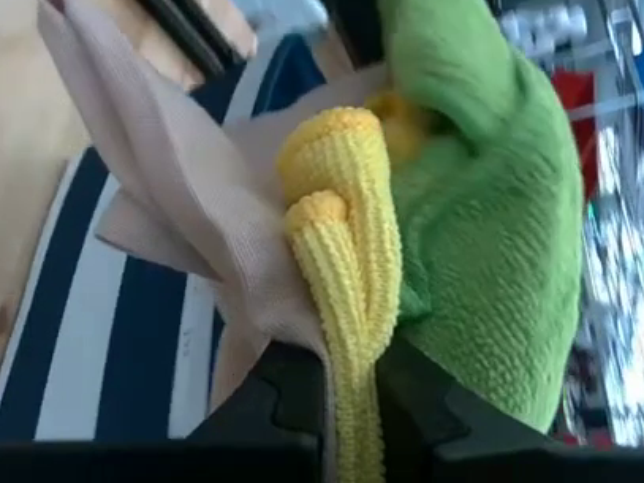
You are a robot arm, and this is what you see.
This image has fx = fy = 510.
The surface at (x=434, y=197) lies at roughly 4.8 in from the camera.
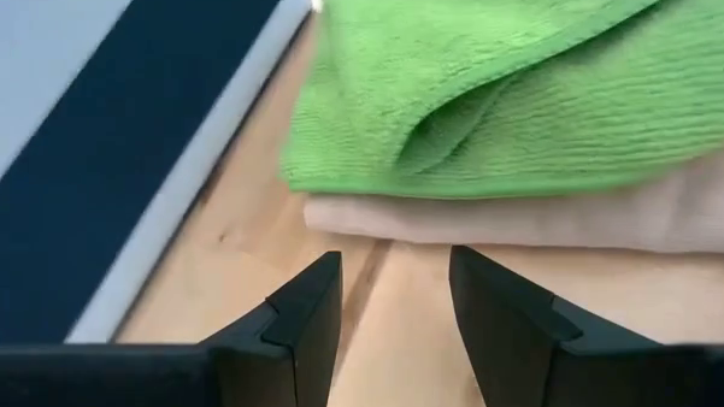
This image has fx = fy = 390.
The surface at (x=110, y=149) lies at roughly 7.1 in from the camera.
